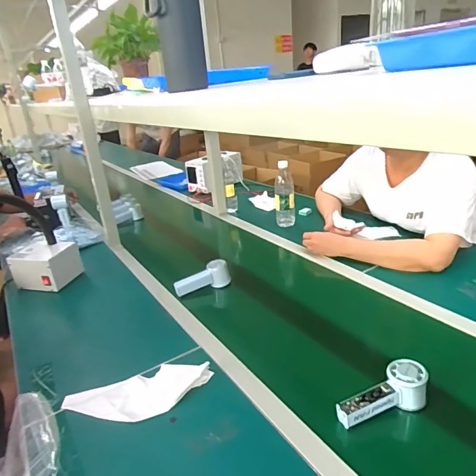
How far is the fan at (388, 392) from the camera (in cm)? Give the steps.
Edges: (335, 404), (428, 380)
Actual size ~ 15.2 cm
Size in the image = sqrt((428 - 335)**2 + (404 - 380)**2) = 96 px
Focal length ~ 400 px
Depth = focal length * actual size / size in the image = 400 * 15.2 / 96 = 63.3 cm
